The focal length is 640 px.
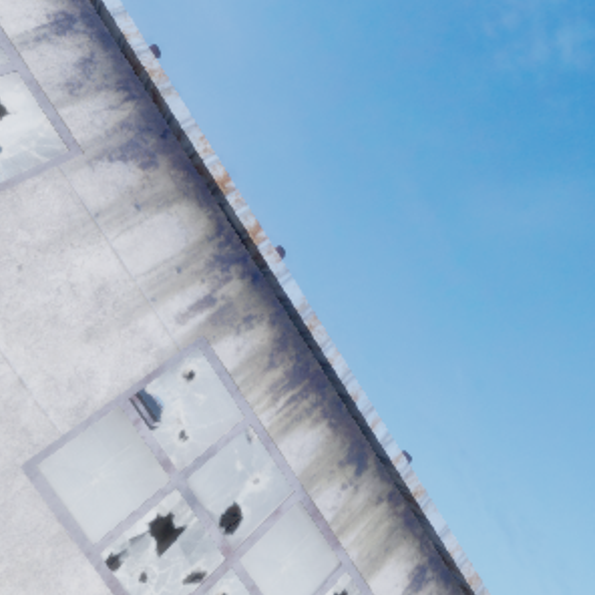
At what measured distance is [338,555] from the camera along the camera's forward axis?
8.42 metres

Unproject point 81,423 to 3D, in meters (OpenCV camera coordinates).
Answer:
(-2.13, 1.19, 7.30)

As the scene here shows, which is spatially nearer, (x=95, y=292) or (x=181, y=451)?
(x=95, y=292)

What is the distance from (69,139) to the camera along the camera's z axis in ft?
24.2

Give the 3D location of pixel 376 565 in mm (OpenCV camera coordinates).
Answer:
(1054, 3258, 8566)

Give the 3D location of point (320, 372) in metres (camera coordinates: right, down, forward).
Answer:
(0.34, 0.89, 8.40)

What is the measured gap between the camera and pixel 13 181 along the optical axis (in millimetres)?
7125

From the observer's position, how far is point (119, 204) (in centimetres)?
749

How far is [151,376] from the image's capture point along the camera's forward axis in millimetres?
7607

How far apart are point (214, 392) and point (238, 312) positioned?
864 centimetres

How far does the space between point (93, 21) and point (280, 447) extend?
5414 mm

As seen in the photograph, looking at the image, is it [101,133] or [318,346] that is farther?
[318,346]

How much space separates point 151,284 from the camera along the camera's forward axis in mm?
7594

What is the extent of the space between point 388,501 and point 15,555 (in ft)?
13.6

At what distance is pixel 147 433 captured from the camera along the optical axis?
7.56 metres

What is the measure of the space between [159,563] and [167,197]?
18803 millimetres

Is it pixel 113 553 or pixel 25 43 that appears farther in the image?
pixel 113 553

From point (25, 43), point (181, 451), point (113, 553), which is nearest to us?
point (25, 43)

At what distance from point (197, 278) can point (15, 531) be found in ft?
9.55

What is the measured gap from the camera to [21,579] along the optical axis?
697cm

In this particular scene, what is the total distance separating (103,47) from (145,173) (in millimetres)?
1536

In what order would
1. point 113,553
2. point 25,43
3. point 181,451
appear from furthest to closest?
point 113,553
point 181,451
point 25,43

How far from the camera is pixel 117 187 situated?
295 inches
